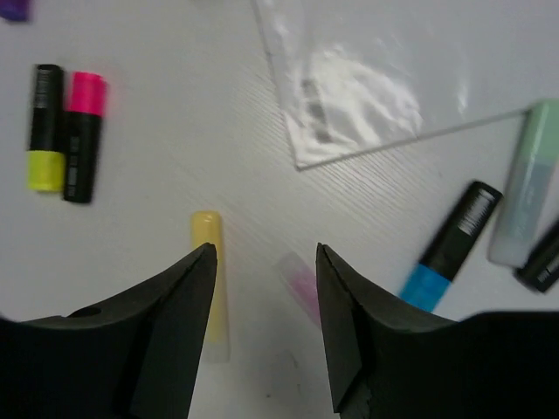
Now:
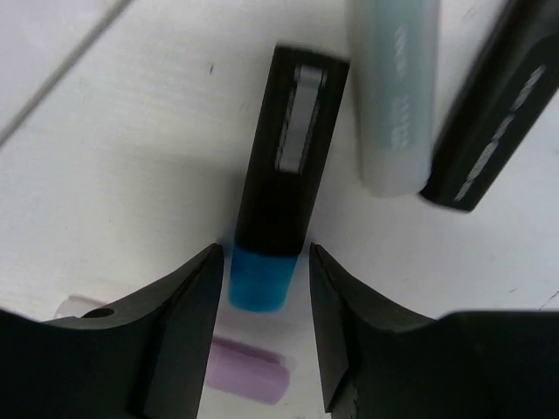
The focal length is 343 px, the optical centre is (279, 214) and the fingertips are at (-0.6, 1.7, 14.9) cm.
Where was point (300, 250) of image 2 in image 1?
[452, 278]
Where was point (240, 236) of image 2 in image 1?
[424, 257]
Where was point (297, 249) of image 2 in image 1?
[451, 276]
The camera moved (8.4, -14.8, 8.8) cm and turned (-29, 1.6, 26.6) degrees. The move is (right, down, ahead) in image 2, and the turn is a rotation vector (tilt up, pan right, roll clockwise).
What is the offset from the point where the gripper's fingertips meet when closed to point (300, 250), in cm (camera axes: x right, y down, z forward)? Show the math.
Same point in image 1: (452, 278)
Lens distortion: small
With the camera's turn undone = (452, 278) rotated by (29, -1.6, -26.6) degrees = (425, 14)
Parallax in y = 14 - 250 = -236 px
Pixels from centre = 14 - 214 = -200 px
Depth = (focal length · move down - pixels from centre · move ahead) / parallax = (343 · (-14.8) - (-200) · 8.8) / (-236) = (-5076.4 - (-1760)) / (-236) = -3316.4 / (-236) = 14.1 cm
Right of the camera = (x - centre x) · depth / focal length = (300 - 279) · 14.1 / 343 = 0.9 cm
Down from the camera = (y - centre y) · depth / focal length = (250 - 214) · 14.1 / 343 = 1.5 cm
Offset = (right, down, depth) - fingertips = (0.9, 1.5, 14.1) - (-0.6, 1.7, 14.9) = (1.5, -0.2, -0.8) cm
If I closed now, would that point be between the fingertips? yes
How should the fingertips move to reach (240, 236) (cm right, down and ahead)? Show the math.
Same point in image 1: (424, 257)
Lens distortion: small
With the camera's turn undone = (424, 257) rotated by (29, -1.6, -26.6) degrees = (391, 5)
Parallax in y = 5 - 236 = -231 px
Pixels from centre = 5 - 214 = -209 px
Depth = (focal length · move down - pixels from centre · move ahead) / parallax = (343 · (-14.8) - (-209) · 8.8) / (-231) = (-5076.4 - (-1839.2)) / (-231) = -3237.2 / (-231) = 14.0 cm
Right of the camera = (x - centre x) · depth / focal length = (240 - 279) · 14.0 / 343 = -1.6 cm
Down from the camera = (y - centre y) · depth / focal length = (236 - 214) · 14.0 / 343 = 0.9 cm
Offset = (right, down, depth) - fingertips = (-1.6, 0.9, 14.0) - (-0.6, 1.7, 14.9) = (-1.0, -0.8, -0.9) cm
If I closed now, would that point be between the fingertips? maybe
